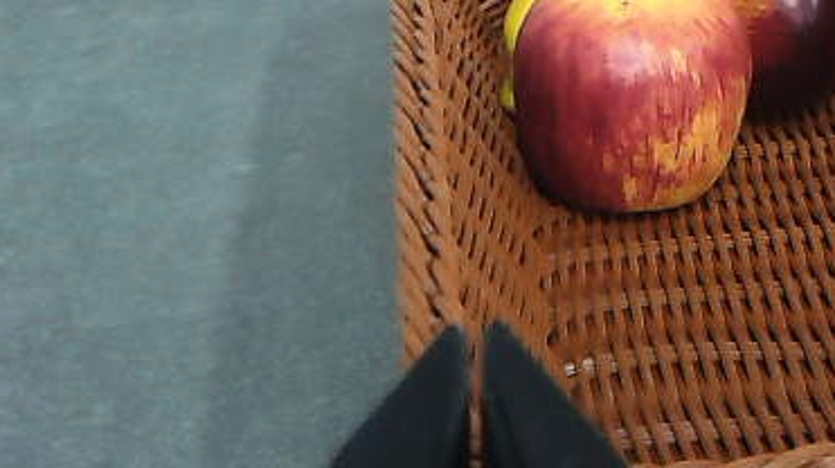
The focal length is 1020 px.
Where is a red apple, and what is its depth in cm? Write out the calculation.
Position in the image: (631, 52)
Opposite edges: (516, 85), (748, 85)
Apparent span = 748 - 516 = 232 px
Real span ~ 6.6 cm
Depth = focal length * real span / apparent span = 1020 * 6.6 / 232 = 29.0 cm
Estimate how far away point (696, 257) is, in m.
0.29
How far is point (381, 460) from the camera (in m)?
0.09
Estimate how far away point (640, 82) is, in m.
0.27
